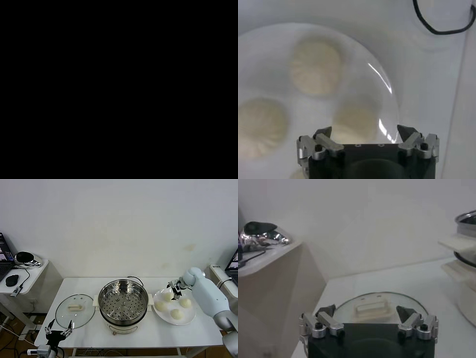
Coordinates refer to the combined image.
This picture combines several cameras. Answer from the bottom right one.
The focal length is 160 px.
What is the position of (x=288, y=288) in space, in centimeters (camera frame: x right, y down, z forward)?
(-34.0, 9.7, 79.5)

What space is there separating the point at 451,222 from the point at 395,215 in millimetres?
226

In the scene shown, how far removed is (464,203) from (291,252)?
0.742 meters

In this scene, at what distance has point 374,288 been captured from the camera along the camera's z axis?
57.9cm

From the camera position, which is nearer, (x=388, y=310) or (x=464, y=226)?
(x=464, y=226)

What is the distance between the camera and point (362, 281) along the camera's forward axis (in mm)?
650

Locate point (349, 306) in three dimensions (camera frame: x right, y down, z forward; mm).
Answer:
(-22, 119, 493)

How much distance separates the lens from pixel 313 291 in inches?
31.08

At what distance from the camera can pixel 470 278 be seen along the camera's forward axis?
0.279m

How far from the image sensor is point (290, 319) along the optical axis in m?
0.863

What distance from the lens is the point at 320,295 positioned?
2.607ft

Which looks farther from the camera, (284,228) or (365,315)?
(284,228)

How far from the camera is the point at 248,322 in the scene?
0.894 metres

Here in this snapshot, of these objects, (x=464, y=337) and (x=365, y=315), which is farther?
(x=365, y=315)

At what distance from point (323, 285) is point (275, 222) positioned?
0.344m

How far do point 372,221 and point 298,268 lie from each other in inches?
15.84

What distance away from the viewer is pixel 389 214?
2.088 feet

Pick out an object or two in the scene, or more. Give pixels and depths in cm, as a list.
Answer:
- cover (369, 308): 39.1 cm
